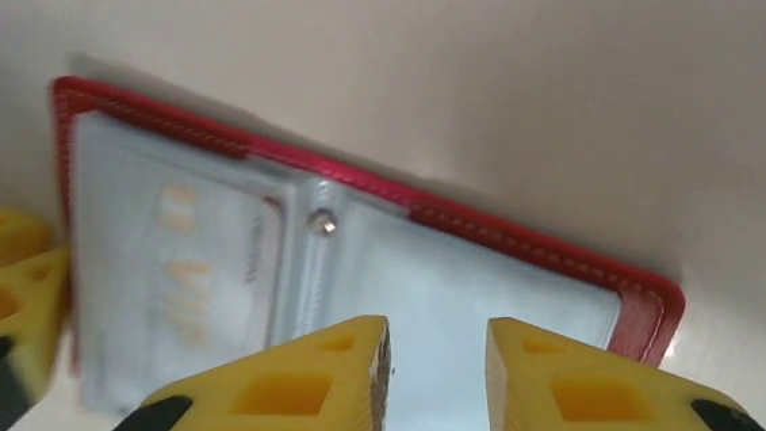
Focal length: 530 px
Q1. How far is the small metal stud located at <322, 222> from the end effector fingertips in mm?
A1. roughly 46 millimetres

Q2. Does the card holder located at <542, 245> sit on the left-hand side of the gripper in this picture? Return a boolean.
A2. false

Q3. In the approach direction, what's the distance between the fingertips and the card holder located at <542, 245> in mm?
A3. roughly 23 millimetres

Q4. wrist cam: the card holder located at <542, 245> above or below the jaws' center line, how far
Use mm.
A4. up by 3 millimetres

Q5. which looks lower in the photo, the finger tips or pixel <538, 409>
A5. pixel <538, 409>

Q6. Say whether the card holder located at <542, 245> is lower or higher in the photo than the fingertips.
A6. higher

